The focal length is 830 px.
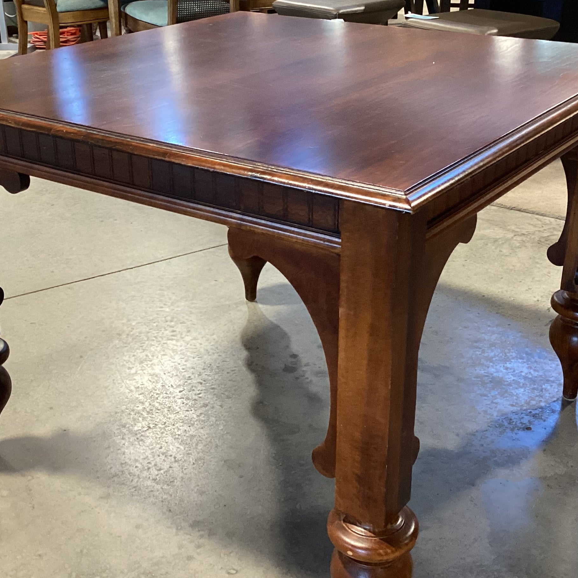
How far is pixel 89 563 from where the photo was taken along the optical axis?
123 cm

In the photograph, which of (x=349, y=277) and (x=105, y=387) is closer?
(x=349, y=277)

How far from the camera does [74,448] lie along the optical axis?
150 cm

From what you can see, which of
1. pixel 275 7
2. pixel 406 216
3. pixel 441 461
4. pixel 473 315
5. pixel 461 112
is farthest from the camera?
pixel 275 7

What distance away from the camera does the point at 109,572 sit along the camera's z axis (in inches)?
47.9

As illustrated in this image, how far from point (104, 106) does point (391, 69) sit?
0.45m

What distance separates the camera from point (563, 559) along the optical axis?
1240 mm

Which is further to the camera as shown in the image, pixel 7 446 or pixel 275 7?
pixel 275 7

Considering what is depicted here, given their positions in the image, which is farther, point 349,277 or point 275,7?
point 275,7

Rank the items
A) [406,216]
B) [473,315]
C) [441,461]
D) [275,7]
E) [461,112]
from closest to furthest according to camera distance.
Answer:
[406,216]
[461,112]
[441,461]
[473,315]
[275,7]

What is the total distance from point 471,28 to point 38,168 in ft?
6.83

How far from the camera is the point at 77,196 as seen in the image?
2772mm

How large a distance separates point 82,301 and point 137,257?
0.29m

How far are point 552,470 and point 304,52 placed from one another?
0.82 m

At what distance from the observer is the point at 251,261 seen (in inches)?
76.0

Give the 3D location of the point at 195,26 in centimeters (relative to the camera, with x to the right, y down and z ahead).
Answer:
(-18, -50, 157)

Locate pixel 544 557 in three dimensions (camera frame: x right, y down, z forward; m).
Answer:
(0.38, 0.40, 1.24)

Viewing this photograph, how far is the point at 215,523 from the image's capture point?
51.8 inches

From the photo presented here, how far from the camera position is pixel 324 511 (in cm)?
134

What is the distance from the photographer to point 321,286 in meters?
0.90

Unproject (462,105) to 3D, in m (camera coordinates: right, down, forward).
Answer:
(0.22, -0.23, 1.03)

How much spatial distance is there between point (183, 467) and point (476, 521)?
0.50m

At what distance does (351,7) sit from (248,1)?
2.75 ft
